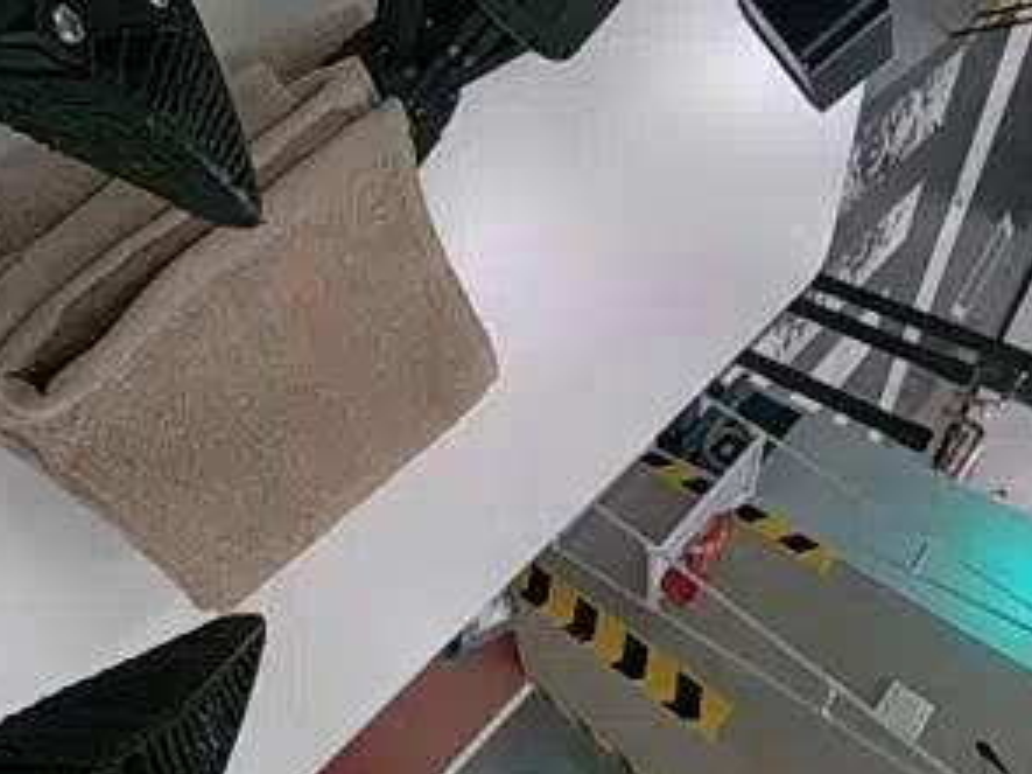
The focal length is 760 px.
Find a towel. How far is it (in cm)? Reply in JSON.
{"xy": [222, 372], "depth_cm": 31.4}
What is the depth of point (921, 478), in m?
2.653
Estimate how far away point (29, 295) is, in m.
0.257
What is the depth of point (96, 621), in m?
0.350
